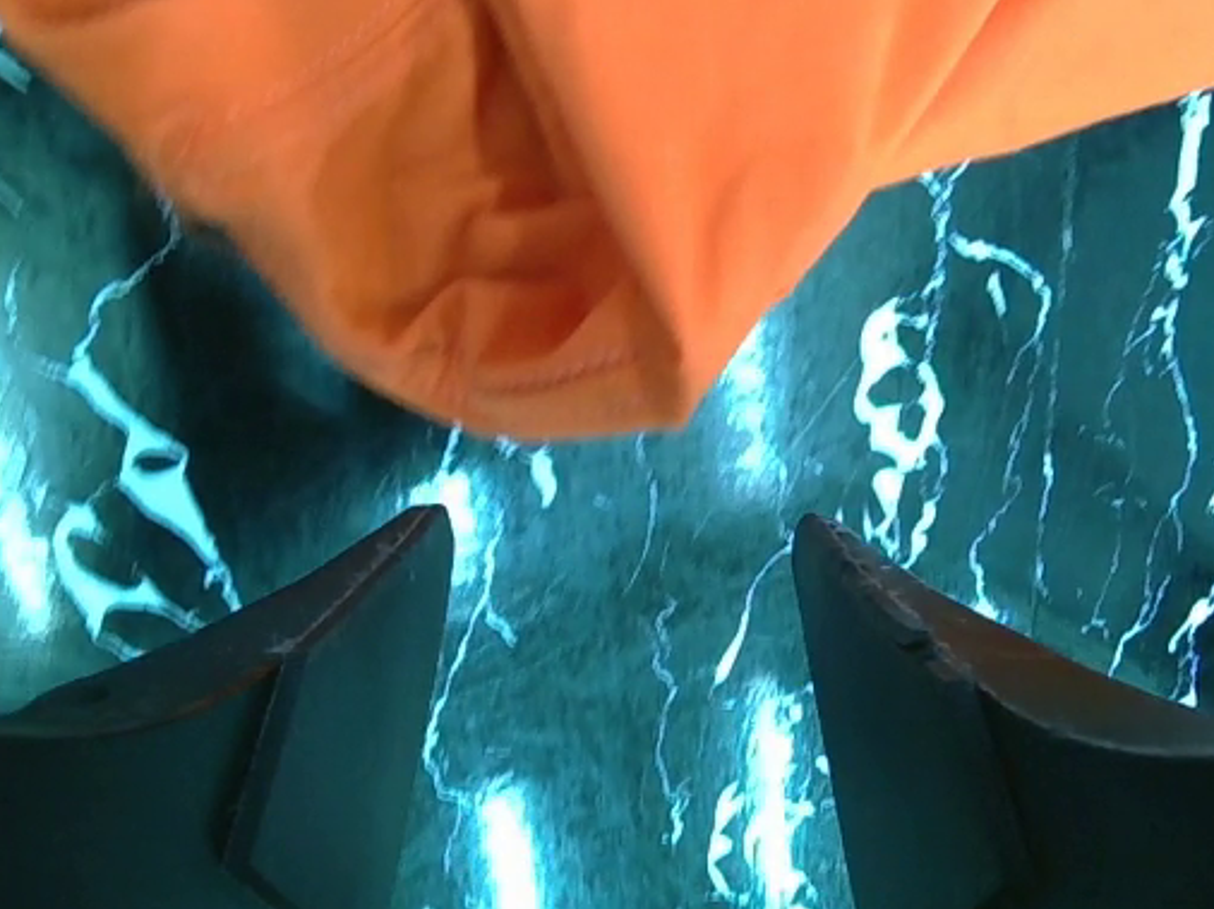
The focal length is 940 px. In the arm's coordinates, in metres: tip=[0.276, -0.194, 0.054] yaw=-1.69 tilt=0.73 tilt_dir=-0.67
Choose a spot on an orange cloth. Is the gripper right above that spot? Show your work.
Orange cloth: pixel (531, 106)
Spot straight below the gripper: (528, 463)
Gap right in the image ≈ -0.005 m
Gap up in the image ≈ 0.067 m
Image right, in the arm's axes = (cos(yaw), sin(yaw)) = (cos(-1.69), sin(-1.69)) = (-0.119, -0.993)
Image up, in the arm's axes = (-sin(yaw), cos(yaw)) = (0.993, -0.119)
Move = gap right × image right + gap up × image up = -0.005 × (-0.119, -0.993) + 0.067 × (0.993, -0.119) = (0.067, -0.003) m
New position = tip + move = (0.276, -0.194) + (0.067, -0.003) = (0.343, -0.197) m
Distance to move = √(0.067² + (-0.003)²) = 0.067 m
Lined up (within 0.02 m)? 0.067 ≥ 0.02, so no
